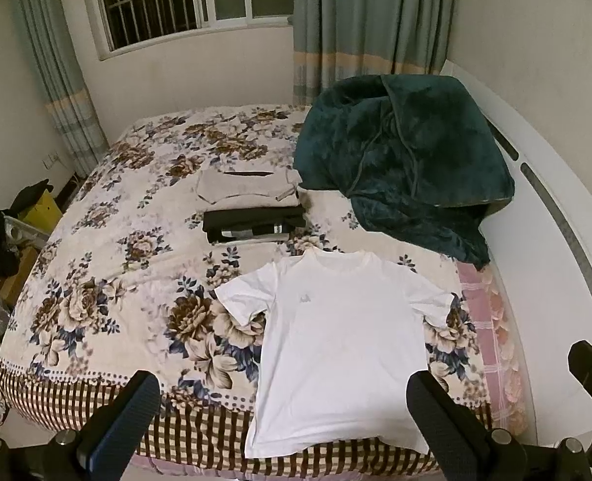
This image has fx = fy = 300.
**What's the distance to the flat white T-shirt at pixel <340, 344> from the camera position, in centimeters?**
~73.1 cm.

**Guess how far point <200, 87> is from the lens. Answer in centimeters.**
~168.9 cm.

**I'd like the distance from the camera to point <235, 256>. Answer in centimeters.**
~91.6 cm.

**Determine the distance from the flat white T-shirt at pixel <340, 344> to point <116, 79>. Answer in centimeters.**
~208.6 cm.

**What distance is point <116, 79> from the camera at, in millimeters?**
~1561 mm.

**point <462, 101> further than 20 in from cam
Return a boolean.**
True

